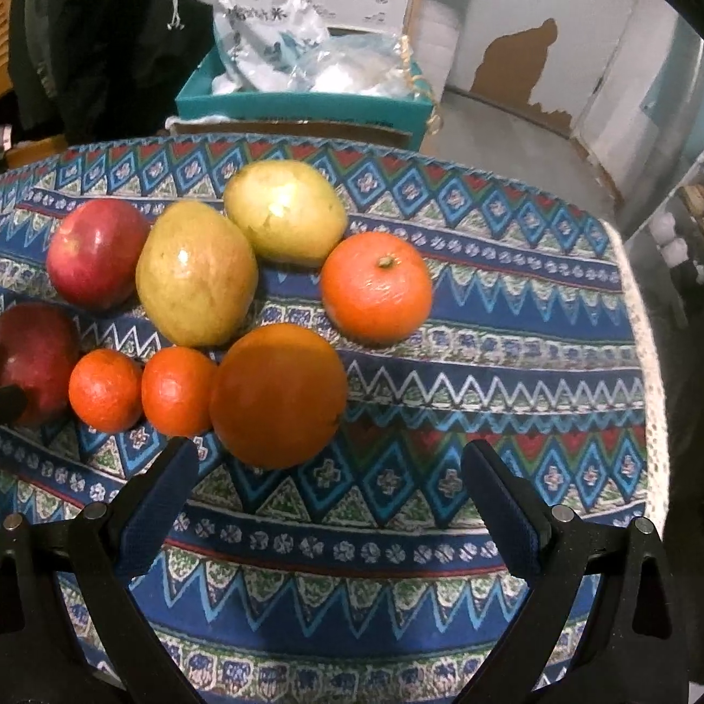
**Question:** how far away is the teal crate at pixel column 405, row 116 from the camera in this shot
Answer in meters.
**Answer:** Around 0.355 m

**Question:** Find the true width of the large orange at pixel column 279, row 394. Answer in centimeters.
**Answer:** Around 5.5 cm

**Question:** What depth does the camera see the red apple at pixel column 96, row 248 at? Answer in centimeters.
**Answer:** Around 14.6 cm

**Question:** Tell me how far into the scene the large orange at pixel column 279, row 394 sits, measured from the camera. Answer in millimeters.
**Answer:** Around 129 mm

